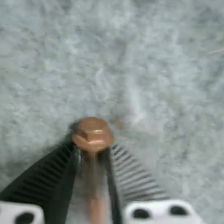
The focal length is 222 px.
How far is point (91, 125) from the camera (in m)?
0.11
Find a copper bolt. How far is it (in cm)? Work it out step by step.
Position in the image: (93, 134)
Endpoints: (78, 127), (110, 145)
Apparent size = √((110 − 78)² + (145 − 127)²) = 37 px
Actual size ≈ 1.9 cm
Depth = focal length × actual size ÷ apparent size = 222 × 1.9 ÷ 37 = 11.4 cm
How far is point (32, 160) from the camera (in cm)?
13.1
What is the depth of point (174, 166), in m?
0.13
